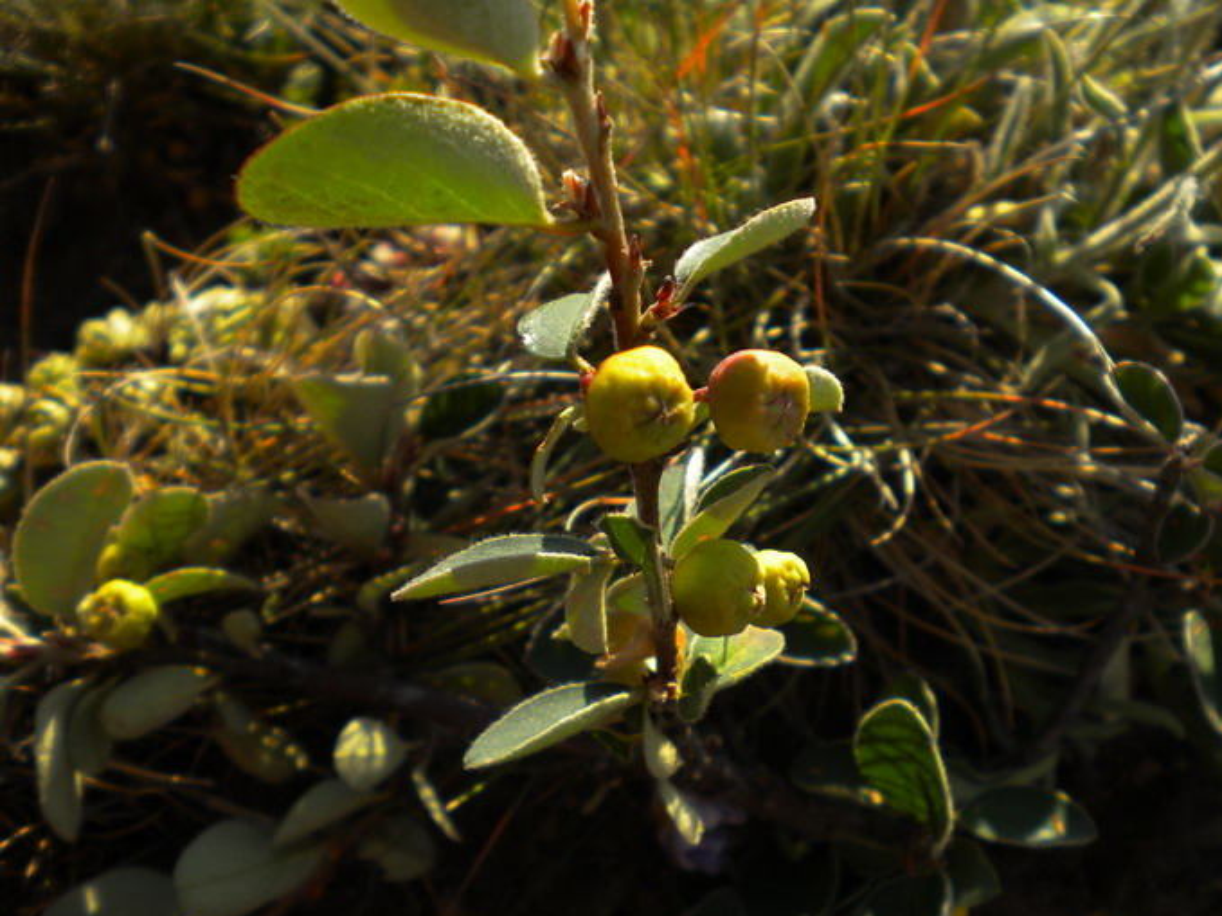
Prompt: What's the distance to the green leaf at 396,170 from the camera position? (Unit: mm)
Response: 124 mm

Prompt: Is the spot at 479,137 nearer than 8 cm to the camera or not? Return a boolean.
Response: False

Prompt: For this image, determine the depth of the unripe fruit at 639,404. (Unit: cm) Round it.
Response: 13 cm

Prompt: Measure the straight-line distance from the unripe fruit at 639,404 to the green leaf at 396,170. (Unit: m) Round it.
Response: 0.02 m

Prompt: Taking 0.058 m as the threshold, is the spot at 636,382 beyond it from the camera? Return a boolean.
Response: True

